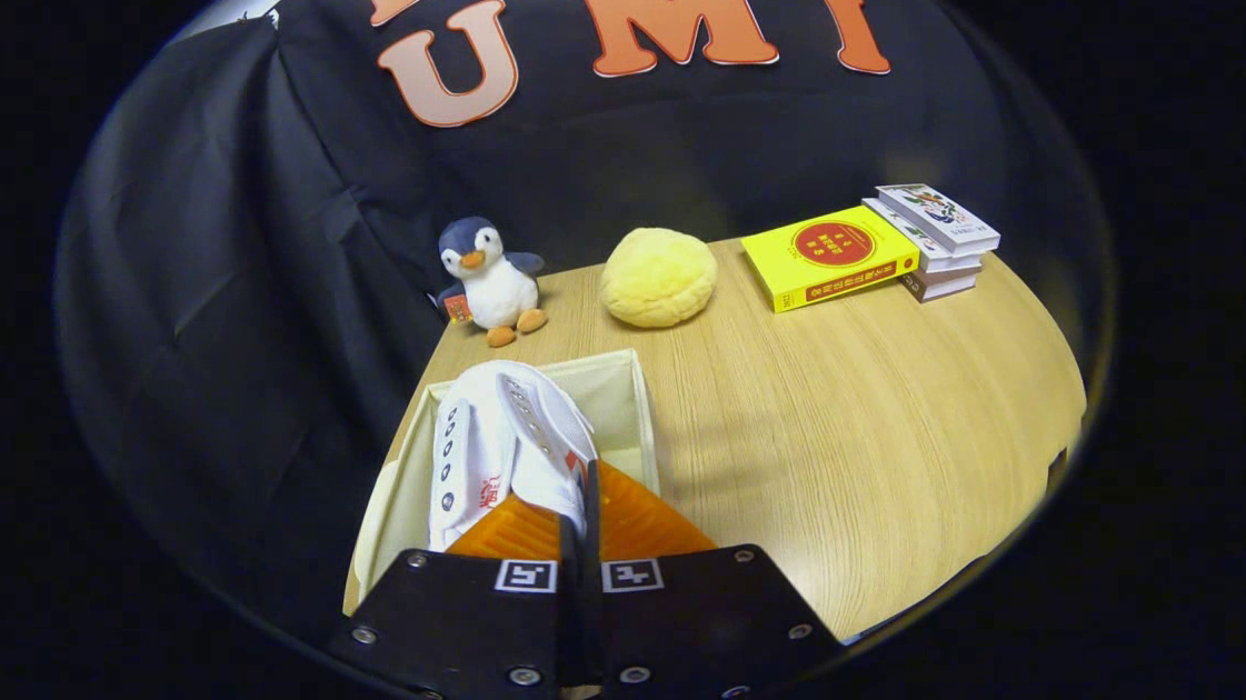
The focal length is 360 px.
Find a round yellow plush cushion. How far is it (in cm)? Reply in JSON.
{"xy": [658, 276], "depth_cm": 46.6}
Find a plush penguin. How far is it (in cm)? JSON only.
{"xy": [492, 278], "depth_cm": 55.4}
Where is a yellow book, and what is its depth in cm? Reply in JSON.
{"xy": [828, 256], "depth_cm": 45.7}
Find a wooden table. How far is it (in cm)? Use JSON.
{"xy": [855, 435], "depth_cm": 29.2}
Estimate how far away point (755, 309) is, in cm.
48.6
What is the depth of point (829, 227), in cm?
50.3
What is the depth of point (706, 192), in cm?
66.0
